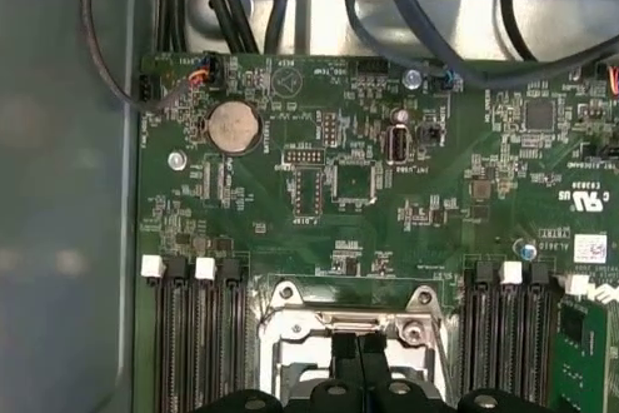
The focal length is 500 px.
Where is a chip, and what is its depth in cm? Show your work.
Location: (539, 109)
Endpoints: (539, 99), (539, 130)
Size in pixels = 130 − 99 = 31 px
True size ≈ 1.3 cm
Depth = focal length × true size / size in pixels = 500 × 1.3 / 31 = 21.0 cm
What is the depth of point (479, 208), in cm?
20.0
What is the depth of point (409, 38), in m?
0.21
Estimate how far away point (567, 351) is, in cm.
18.3
